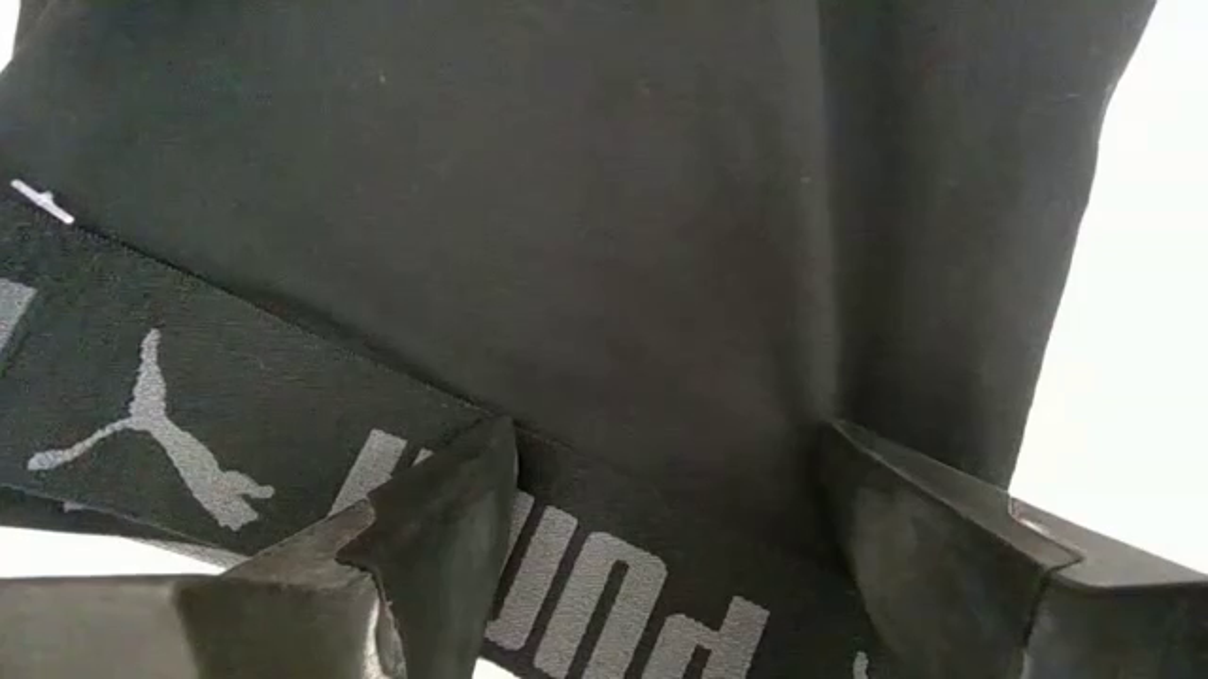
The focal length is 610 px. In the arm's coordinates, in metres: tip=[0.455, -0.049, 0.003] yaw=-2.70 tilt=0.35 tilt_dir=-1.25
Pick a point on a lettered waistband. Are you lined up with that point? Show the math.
Lettered waistband: at (565, 585)
Going straight down, the gripper lands at: (664, 450)
Error right in the image ~ -0.018 m
Error up in the image ~ -0.022 m
Image right, in the arm's axes = (cos(yaw), sin(yaw)) = (cos(-2.70), sin(-2.70)) = (-0.904, -0.427)
Image up, in the arm's axes = (-sin(yaw), cos(yaw)) = (0.427, -0.904)
Move = error right * image right + error up * image up = -0.018 * (-0.904, -0.427) + (-0.022) * (0.427, -0.904) = (0.007, 0.028) m
New position = tip + move = (0.455, -0.049) + (0.007, 0.028) = (0.462, -0.021) m
Length of the move = sqrt(0.007**2 + 0.028**2) = 0.029 m
Lined up (within 0.02 m)? 0.029 >= 0.02, so no
